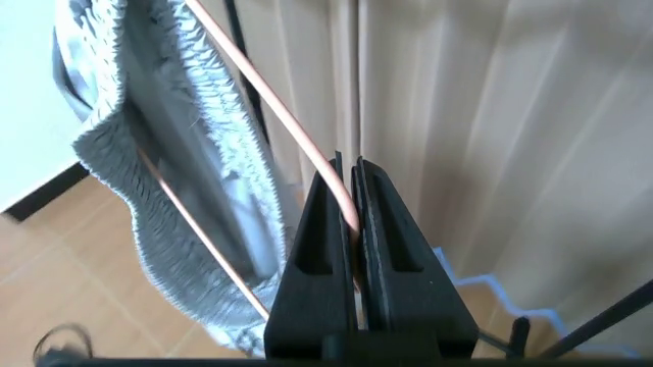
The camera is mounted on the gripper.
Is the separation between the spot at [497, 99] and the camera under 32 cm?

no

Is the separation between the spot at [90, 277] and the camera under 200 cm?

yes

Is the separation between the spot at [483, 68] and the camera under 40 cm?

no

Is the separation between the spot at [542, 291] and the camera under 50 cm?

no

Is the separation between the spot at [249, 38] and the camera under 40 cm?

no

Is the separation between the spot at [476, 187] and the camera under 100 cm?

yes

